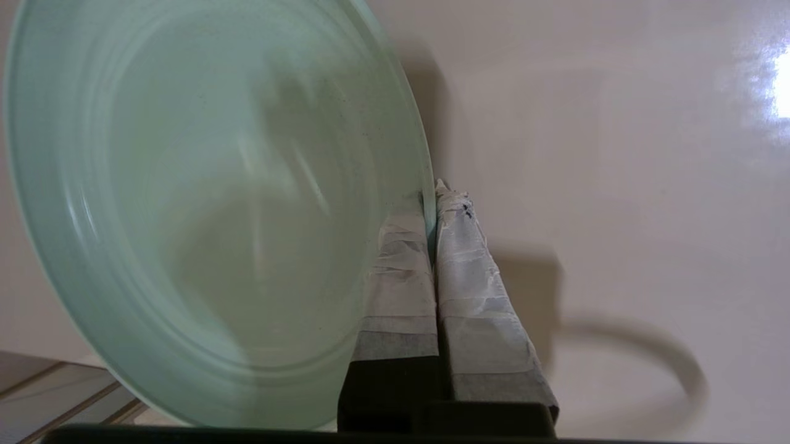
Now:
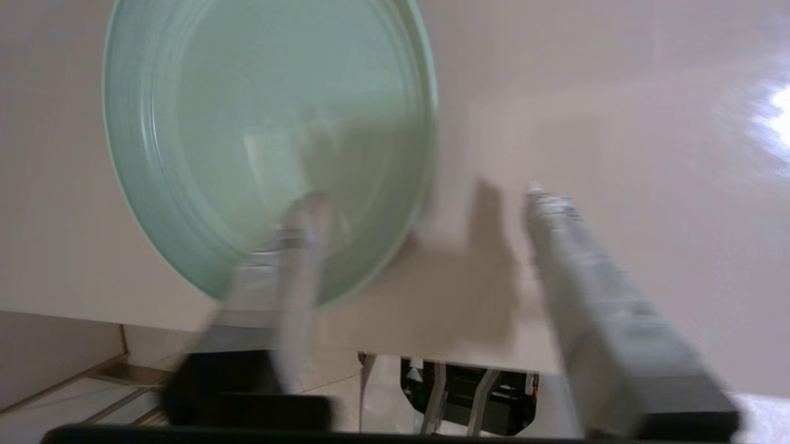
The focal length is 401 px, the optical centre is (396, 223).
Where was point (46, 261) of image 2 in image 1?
out of view
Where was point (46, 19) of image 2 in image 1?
out of view
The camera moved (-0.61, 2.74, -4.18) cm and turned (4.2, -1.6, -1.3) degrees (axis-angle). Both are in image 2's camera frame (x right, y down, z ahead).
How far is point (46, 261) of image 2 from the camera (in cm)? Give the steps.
In image 1: out of view, so can't triangulate
Estimated depth ≈ 28.3 cm
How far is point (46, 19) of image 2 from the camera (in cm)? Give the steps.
In image 1: out of view, so can't triangulate
Estimated depth ≈ 23.7 cm
